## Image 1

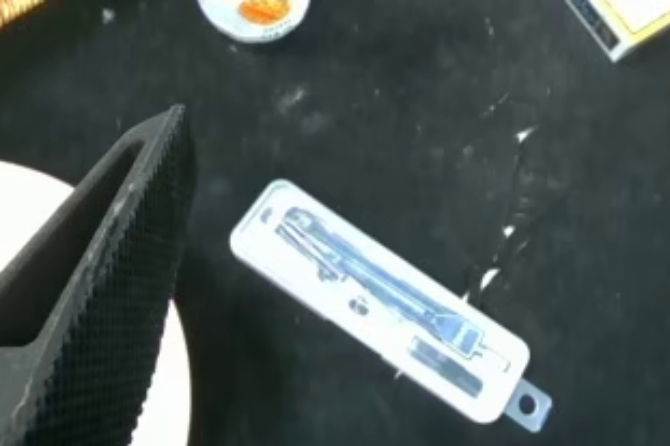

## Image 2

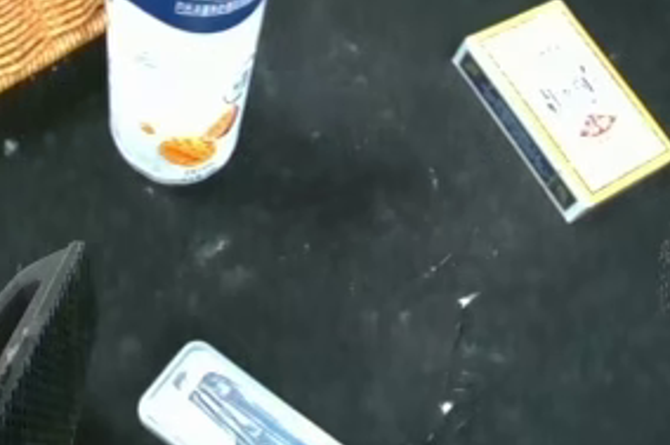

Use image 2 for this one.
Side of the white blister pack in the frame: left.
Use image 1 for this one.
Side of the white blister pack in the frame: right.
